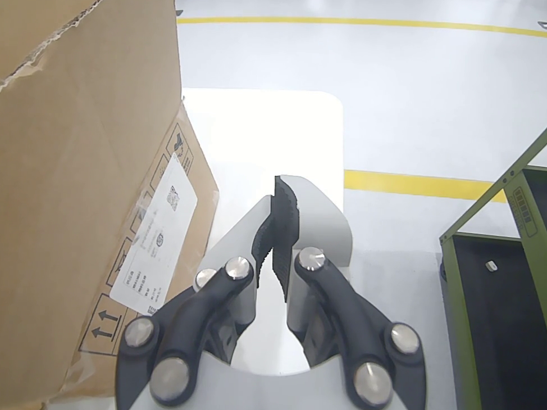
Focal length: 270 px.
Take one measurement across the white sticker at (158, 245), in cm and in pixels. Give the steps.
True span ~ 12.6 cm
Edge pixels: (132, 308), (188, 179)
Span in the image = sqrt((188 - 132)**2 + (308 - 179)**2) = 141 px
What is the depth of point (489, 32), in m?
1.74
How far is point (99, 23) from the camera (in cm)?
11.3
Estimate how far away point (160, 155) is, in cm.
21.3
